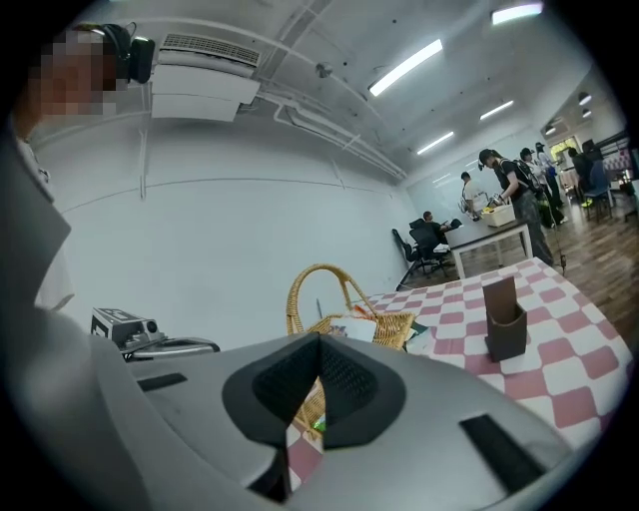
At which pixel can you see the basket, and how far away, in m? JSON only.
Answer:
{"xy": [343, 317], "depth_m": 0.243}

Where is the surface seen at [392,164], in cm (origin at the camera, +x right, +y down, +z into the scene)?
(187.3, -227.9, 323.6)

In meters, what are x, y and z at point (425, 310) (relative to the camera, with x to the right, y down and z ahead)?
(0.428, 0.225, 0.506)

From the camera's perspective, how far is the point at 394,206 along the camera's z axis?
3.73m

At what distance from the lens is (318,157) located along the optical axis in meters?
2.18

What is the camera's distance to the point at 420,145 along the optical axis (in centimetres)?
345.1

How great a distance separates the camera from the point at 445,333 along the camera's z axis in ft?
1.11

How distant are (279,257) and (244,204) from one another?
1.912 ft

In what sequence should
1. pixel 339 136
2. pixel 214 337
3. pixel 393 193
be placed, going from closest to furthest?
pixel 214 337
pixel 339 136
pixel 393 193

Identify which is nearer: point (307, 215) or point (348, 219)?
point (307, 215)

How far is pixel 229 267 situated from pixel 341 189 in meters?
2.00

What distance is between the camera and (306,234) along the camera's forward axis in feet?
5.17

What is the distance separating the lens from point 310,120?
153.1 cm

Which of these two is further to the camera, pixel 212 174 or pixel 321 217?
pixel 321 217

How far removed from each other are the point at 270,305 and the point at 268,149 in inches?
70.00

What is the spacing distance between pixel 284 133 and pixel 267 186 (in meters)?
1.18

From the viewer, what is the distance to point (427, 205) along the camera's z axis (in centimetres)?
401.2

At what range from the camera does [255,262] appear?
1.17 meters
